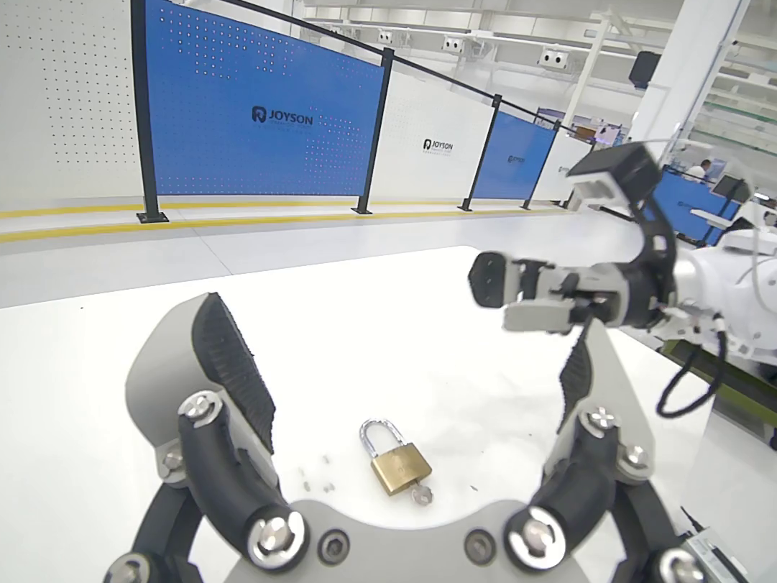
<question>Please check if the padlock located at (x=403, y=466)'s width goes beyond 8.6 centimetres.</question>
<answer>No</answer>
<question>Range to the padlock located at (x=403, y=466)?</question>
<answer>Approximately 12.3 inches</answer>
